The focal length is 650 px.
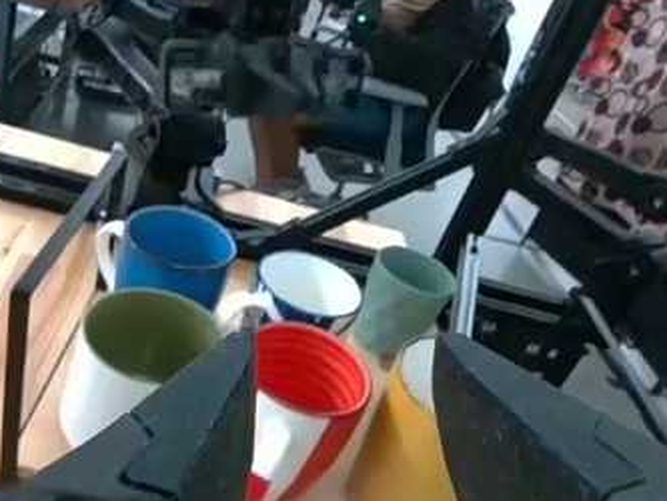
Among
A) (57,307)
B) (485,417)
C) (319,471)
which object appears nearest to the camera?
(485,417)

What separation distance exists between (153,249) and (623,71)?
2.941 meters

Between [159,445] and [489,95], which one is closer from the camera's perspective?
[159,445]

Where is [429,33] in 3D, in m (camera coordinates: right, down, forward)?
(0.310, -0.710, 2.138)

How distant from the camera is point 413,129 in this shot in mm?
2216

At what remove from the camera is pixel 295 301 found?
0.467 metres

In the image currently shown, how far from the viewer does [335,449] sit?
0.414 m

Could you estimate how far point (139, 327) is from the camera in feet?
1.455

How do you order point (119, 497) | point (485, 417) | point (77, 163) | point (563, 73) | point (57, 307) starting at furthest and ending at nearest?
point (77, 163)
point (563, 73)
point (57, 307)
point (485, 417)
point (119, 497)

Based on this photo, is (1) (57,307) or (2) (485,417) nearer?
(2) (485,417)

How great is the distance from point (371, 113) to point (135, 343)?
187.4 centimetres

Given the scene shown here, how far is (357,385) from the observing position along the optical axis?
1.403 feet

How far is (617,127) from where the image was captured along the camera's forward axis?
2.934 m

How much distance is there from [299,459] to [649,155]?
2.754 metres

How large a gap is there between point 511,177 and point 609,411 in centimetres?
198.0

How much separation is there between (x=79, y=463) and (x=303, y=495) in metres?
0.429

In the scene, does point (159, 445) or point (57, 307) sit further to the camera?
point (57, 307)

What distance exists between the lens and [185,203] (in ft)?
2.499

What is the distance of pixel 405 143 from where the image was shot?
2227 mm

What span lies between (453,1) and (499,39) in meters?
0.218

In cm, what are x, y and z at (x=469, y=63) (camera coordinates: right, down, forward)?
(44.9, -62.4, 218.7)

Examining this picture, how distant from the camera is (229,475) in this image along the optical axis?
7.7 centimetres

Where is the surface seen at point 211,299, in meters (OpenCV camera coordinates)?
(-0.092, 0.037, 0.482)
